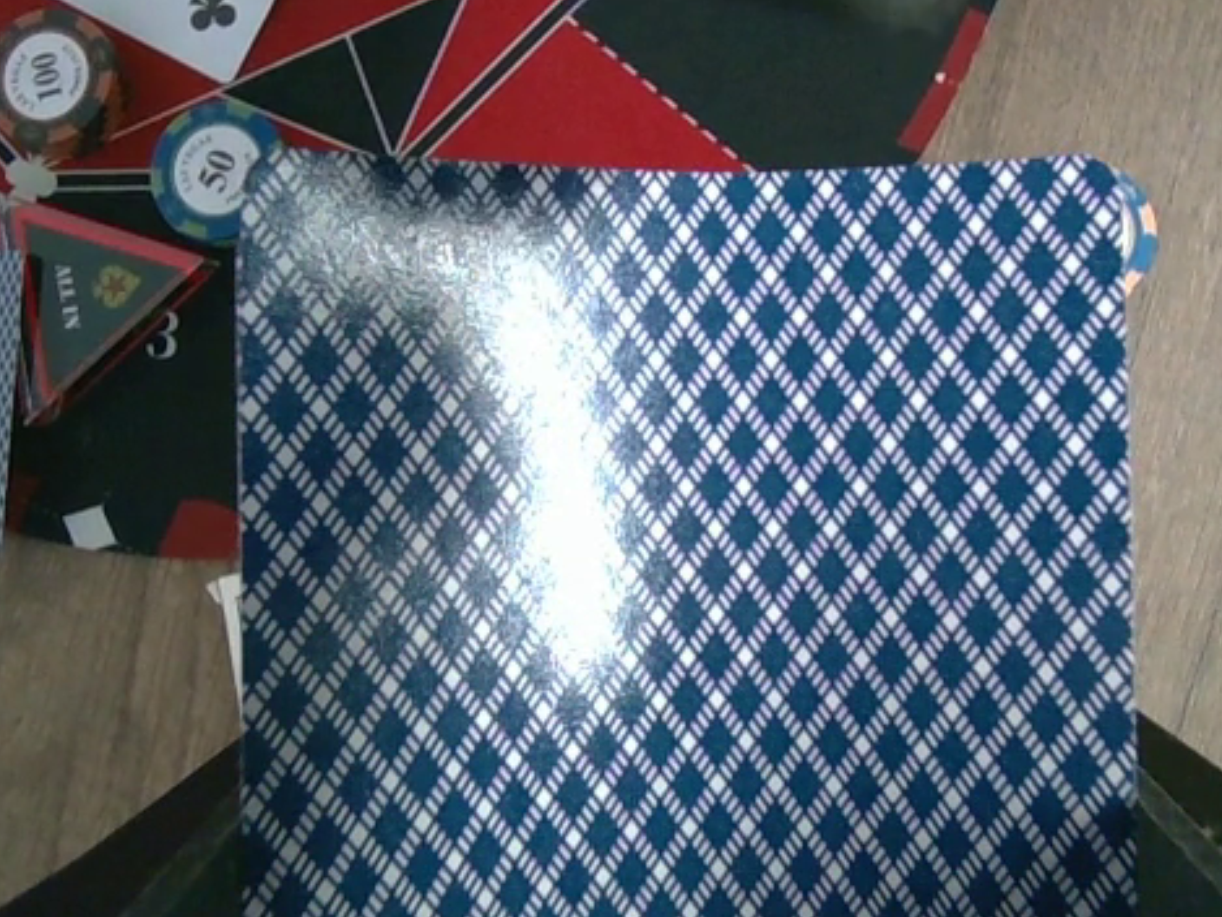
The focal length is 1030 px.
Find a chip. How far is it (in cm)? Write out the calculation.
Position in the image: (209, 147)
Opposite edges: (179, 229), (236, 104)
Span in pixels = √((236 - 179)² + (229 - 104)²) = 137 px
True span ≈ 3.9 cm
Depth = focal length × true span / span in pixels = 1030 × 3.9 / 137 = 29.3 cm
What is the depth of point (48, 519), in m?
0.29
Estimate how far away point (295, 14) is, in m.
0.30
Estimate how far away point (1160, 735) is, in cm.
7.3
